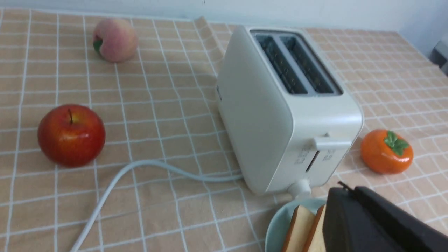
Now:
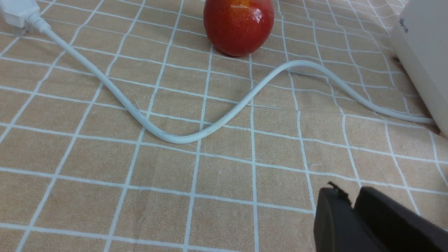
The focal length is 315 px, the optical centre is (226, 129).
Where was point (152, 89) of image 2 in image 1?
[4, 239]
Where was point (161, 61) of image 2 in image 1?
[8, 201]
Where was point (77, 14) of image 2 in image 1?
out of view
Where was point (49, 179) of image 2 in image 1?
out of view
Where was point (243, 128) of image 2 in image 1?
[93, 248]
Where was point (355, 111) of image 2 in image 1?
[187, 188]
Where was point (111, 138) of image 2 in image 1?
out of view
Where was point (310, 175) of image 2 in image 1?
out of view
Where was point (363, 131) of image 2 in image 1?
[193, 207]
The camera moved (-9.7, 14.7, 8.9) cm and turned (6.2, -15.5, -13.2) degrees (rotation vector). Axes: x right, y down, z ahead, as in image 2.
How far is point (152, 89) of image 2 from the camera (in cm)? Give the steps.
Same point in image 1: (4, 239)
Lens distortion: small
Without the rotation = (4, 239) rotated by (-6.2, 15.5, 13.2) degrees = (88, 220)
Shift in y = 220 - 89 = 131 px
Pixels from centre = 220 - 129 = 91 px
Depth = (focal length * move down - pixels from centre * move ahead) / shift = (315 * 14.7 - 91 * 8.9) / 131 = (4630.5 - 809.9) / 131 = 3820.6 / 131 = 29.2 cm
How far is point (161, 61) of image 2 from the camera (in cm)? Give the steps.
Same point in image 1: (8, 201)
Lens distortion: small
Without the rotation = (8, 201) rotated by (-6.2, 15.5, 13.2) degrees = (100, 188)
Shift in y = 188 - 61 = 127 px
Pixels from centre = 188 - 129 = 59 px
Depth = (focal length * move down - pixels from centre * move ahead) / shift = (315 * 14.7 - 59 * 8.9) / 127 = (4630.5 - 525.1) / 127 = 4105.4 / 127 = 32.3 cm
